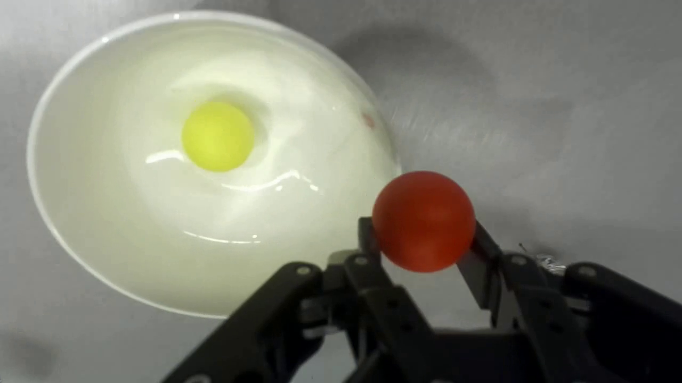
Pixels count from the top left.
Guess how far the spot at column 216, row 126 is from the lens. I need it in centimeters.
19.9 cm.
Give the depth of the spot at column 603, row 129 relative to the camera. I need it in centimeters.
It's roughly 29.3 cm from the lens.
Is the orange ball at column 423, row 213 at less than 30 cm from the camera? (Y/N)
Y
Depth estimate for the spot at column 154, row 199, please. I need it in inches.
Depth: 9.3 in.
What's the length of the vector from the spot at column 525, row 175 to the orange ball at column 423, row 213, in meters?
Straight line: 0.208 m.
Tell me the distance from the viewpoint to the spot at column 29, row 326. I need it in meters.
It's 0.327 m away.
